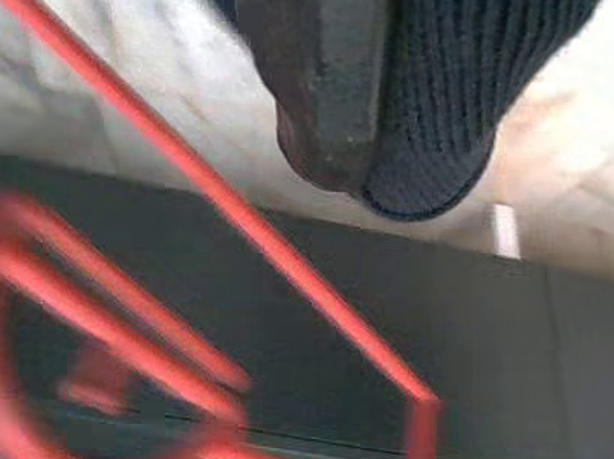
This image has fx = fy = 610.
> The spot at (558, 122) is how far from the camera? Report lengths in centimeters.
91.9
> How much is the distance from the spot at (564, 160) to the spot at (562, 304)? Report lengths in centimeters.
26.2
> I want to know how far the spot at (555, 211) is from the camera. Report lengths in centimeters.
105.0
